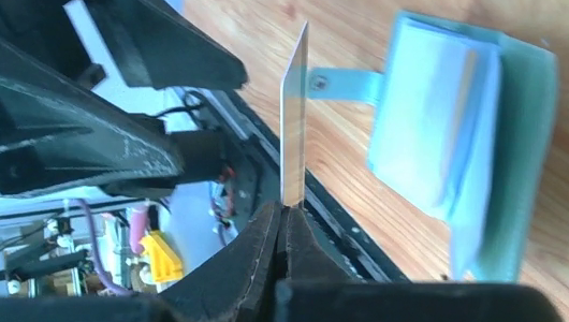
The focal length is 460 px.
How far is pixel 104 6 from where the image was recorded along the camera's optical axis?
0.742ft

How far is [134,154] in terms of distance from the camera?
179 millimetres

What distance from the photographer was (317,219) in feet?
1.291

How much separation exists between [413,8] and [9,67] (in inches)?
8.11

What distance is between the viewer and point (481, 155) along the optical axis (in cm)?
20.9

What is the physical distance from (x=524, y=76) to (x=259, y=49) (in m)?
0.313

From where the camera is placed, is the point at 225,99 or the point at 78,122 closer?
the point at 78,122

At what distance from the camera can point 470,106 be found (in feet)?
0.721

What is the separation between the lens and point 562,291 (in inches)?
7.80

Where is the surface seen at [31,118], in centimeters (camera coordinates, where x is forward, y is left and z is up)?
(18.3, 9.9, 1.7)

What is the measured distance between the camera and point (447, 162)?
0.234 m

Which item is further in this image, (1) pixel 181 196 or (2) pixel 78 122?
(1) pixel 181 196

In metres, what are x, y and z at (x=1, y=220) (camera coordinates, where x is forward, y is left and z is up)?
(0.765, 0.462, -0.097)

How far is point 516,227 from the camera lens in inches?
7.06

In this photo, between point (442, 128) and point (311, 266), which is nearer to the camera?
point (311, 266)

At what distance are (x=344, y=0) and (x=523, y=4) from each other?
0.145m

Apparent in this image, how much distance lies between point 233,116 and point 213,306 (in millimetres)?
482

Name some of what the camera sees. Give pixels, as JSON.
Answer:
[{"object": "card", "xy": [293, 112]}]
